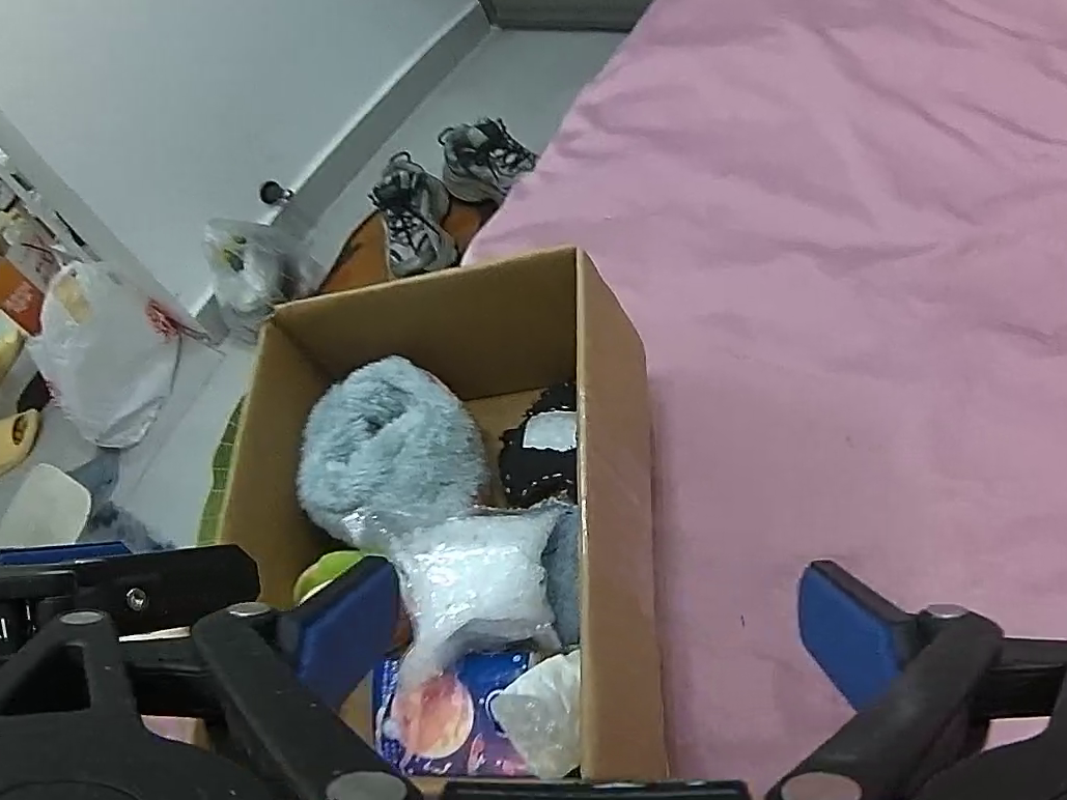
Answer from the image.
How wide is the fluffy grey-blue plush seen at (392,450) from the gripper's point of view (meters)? 0.078 m
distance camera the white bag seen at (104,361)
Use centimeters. 115.0 cm
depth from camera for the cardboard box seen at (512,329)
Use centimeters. 34.3 cm
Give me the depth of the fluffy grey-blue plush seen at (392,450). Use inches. 12.0 in
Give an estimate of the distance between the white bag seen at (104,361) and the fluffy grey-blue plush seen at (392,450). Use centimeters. 114.4 cm
